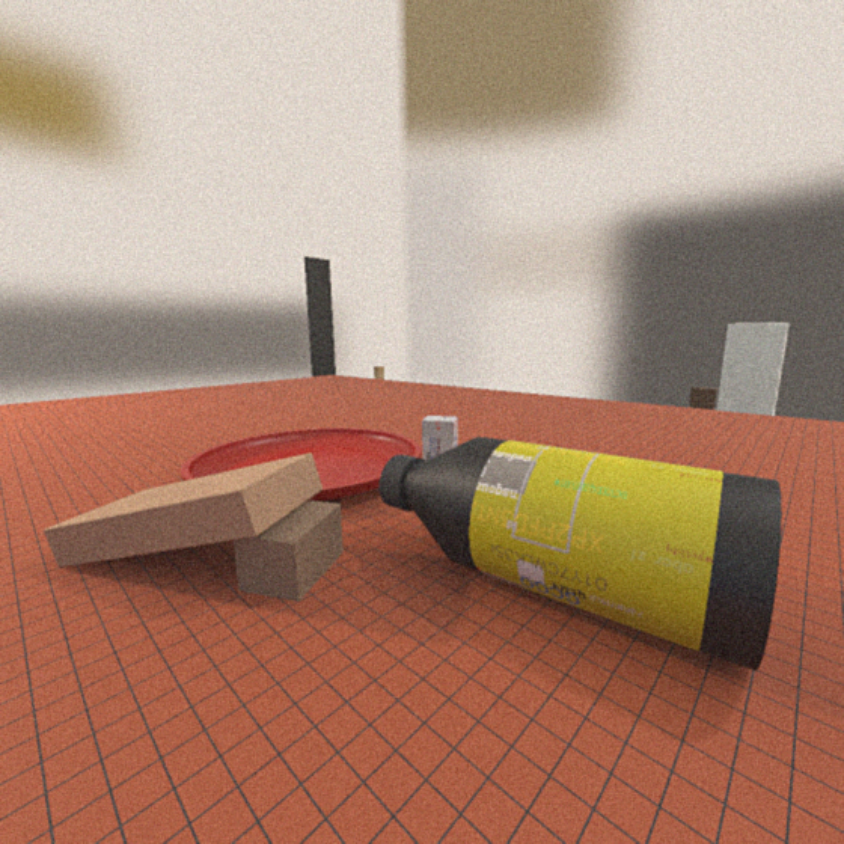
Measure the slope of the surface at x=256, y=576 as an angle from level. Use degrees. 90
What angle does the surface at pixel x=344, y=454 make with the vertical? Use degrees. 90
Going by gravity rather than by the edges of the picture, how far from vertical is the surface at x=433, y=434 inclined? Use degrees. 0
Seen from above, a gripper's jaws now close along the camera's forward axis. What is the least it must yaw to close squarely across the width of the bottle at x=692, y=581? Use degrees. 36
